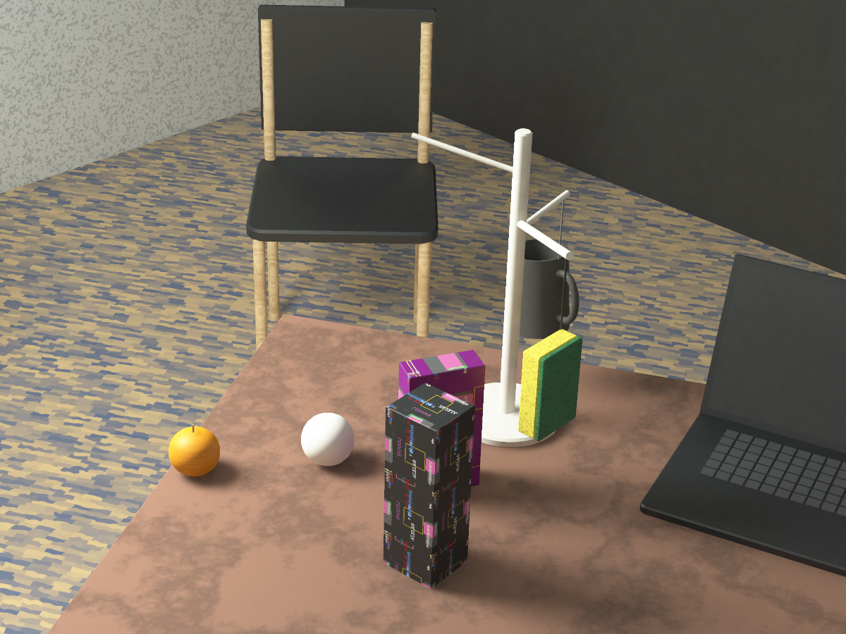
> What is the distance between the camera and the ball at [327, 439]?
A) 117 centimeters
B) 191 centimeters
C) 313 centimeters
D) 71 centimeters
B
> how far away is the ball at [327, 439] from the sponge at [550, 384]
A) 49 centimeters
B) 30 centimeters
B
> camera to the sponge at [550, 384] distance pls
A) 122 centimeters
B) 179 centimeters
B
